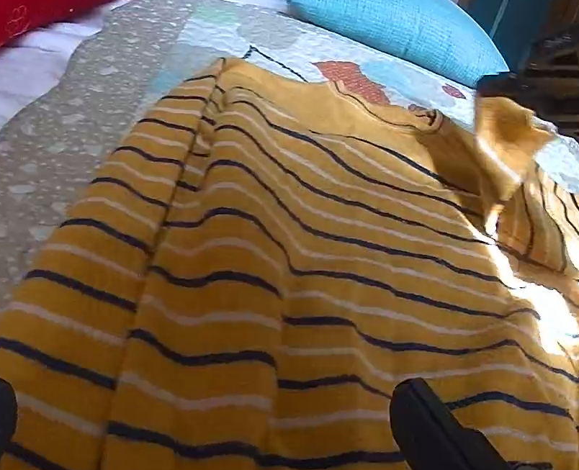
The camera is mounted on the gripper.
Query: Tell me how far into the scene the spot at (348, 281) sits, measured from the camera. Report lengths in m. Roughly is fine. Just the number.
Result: 0.26
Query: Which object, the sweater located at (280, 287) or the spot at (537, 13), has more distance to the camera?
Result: spot at (537, 13)
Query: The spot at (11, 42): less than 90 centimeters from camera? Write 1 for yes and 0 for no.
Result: 1
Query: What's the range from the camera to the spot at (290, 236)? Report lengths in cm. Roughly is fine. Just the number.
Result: 26
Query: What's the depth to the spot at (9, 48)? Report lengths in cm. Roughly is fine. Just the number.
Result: 39
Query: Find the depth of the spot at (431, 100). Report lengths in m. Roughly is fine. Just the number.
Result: 0.60
